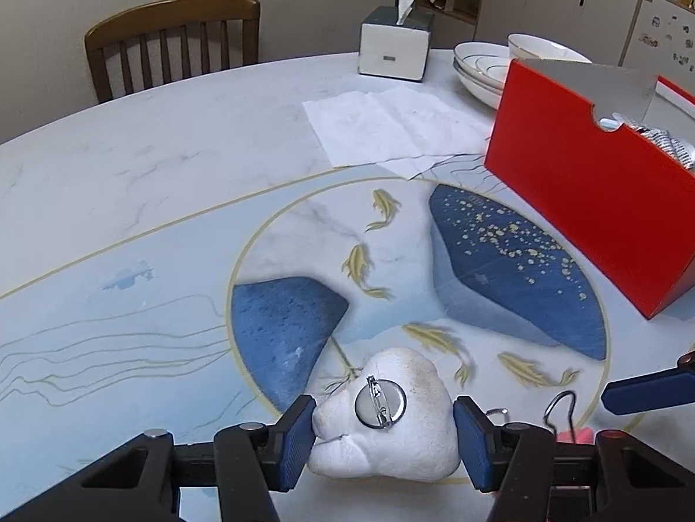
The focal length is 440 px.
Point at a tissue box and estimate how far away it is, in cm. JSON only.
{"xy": [393, 49], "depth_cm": 48.3}
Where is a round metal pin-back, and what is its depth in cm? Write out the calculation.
Location: (381, 400)
Edge pixels: (355, 398), (404, 410)
Span in pixels = √((404 - 355)² + (410 - 398)²) = 50 px
True span ≈ 1.7 cm
Depth = focal length × true span / span in pixels = 440 × 1.7 / 50 = 15.0 cm
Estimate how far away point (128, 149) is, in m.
0.36
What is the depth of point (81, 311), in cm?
23.1
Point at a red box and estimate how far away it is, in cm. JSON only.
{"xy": [617, 197], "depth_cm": 27.0}
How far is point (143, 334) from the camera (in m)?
0.23
